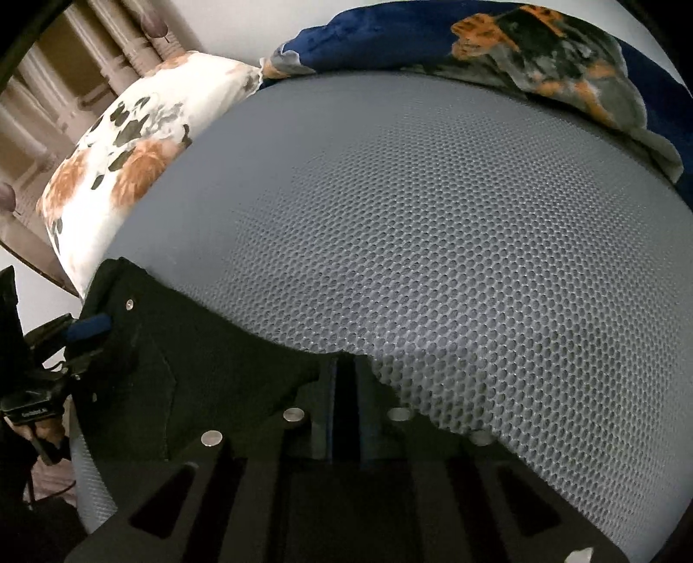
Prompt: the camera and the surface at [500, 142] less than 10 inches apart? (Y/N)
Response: Y.

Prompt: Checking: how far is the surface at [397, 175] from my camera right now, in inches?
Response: 7.1

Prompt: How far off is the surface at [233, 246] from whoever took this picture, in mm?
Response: 204

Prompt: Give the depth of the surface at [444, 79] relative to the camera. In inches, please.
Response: 9.0

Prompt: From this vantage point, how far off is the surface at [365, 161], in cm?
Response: 19.7

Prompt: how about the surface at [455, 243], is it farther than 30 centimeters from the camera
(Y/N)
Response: N.

